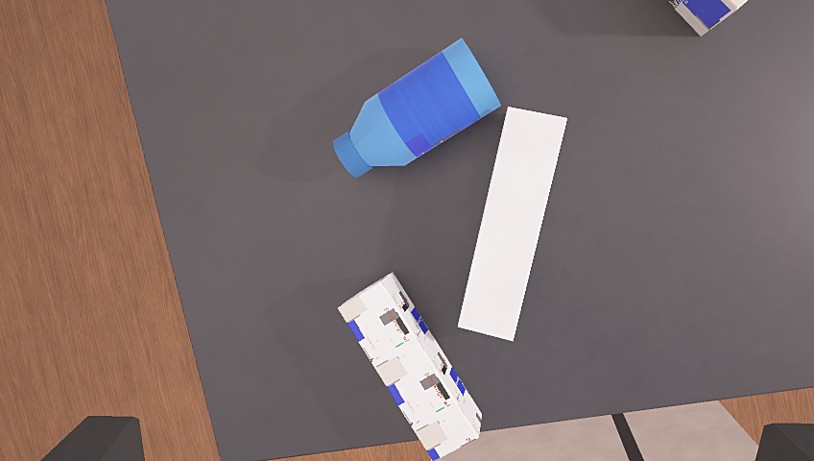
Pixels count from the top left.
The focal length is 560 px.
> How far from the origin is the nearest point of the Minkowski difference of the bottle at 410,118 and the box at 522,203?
Approximately 0.5 centimetres
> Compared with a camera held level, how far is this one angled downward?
Approximately 78°
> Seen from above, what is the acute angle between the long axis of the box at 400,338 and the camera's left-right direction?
Approximately 57°
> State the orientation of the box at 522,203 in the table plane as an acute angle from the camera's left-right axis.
Approximately 78°
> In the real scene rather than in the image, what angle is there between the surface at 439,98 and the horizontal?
Approximately 9°
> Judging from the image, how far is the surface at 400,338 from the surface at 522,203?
Approximately 12.2 centimetres
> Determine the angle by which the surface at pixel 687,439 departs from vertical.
Approximately 0°
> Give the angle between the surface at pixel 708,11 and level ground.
Approximately 90°
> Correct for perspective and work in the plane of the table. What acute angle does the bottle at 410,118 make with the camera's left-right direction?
Approximately 31°
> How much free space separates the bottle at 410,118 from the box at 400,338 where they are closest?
Approximately 7.2 centimetres
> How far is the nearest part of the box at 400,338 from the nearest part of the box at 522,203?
Approximately 2.9 centimetres
